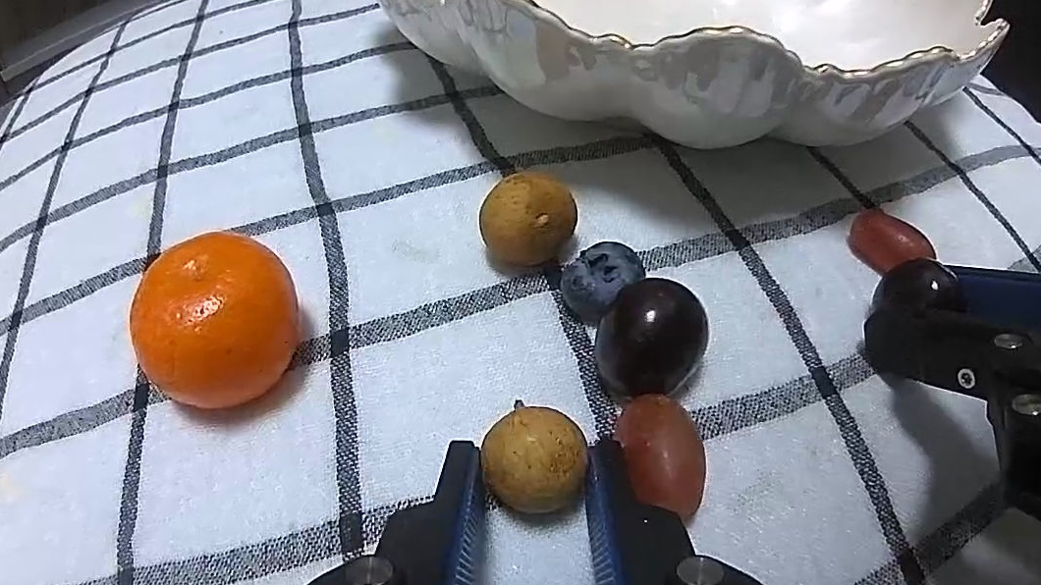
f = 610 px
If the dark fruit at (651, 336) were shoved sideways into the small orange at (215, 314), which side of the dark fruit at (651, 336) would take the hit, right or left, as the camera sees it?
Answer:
left
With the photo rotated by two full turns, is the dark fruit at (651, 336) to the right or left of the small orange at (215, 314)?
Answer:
right
